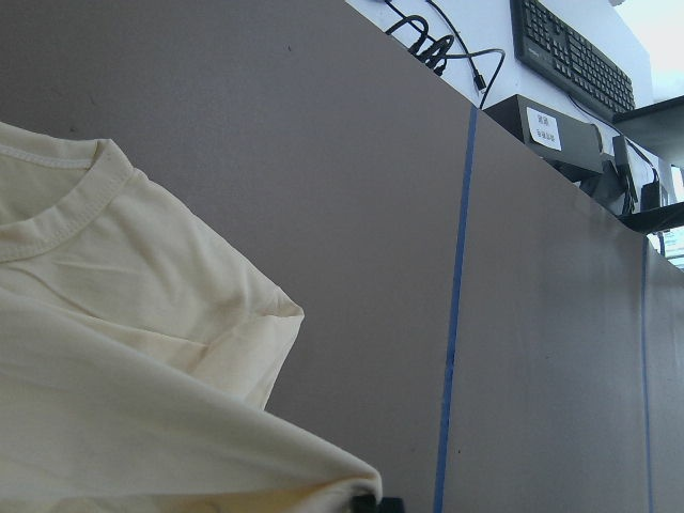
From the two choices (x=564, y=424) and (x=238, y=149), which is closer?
(x=238, y=149)

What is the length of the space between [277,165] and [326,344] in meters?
0.132

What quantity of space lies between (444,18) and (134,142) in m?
0.532

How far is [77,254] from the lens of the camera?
10.27 inches

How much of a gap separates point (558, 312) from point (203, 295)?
16.50 inches

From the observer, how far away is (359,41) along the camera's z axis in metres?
0.432

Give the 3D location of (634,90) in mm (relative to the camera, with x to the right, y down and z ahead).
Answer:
(669, -388, 1135)

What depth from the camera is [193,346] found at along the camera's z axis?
29.2cm

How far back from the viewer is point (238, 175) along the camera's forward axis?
0.332m

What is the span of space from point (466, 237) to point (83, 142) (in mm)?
335

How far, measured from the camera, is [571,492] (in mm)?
513

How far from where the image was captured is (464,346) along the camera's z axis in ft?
1.463

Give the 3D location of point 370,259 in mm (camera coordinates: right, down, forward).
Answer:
(22, 0, 394)

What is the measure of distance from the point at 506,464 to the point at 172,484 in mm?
324

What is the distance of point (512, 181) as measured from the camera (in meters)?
0.548

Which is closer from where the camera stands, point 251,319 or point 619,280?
point 251,319

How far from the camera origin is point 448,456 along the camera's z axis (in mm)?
408

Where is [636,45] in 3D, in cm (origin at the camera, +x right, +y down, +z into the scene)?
(71.6, -52.2, 120.5)

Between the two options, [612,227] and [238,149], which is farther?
[612,227]

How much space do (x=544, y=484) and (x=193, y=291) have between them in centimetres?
39.8

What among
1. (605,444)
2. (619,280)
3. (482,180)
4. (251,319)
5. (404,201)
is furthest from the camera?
(619,280)

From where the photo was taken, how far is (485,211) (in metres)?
0.505

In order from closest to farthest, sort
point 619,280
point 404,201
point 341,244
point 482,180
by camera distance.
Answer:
point 341,244
point 404,201
point 482,180
point 619,280
